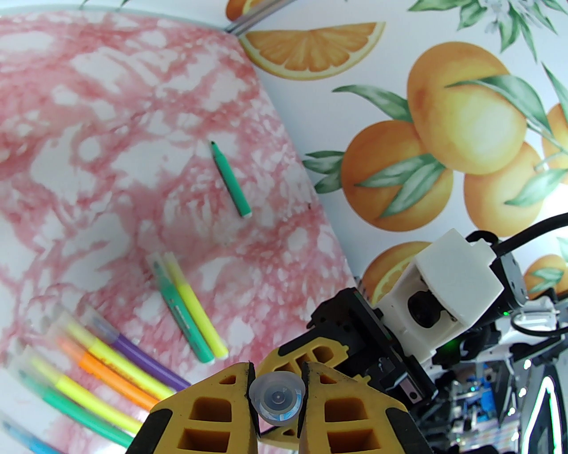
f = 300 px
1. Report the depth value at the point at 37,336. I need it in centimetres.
16.1cm.
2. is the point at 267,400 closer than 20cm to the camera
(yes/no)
Yes.
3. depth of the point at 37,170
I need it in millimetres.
196mm.
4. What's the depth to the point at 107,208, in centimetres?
25.5cm.
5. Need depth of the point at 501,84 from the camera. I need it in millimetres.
446mm.
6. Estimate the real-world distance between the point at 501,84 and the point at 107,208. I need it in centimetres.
75.0cm.
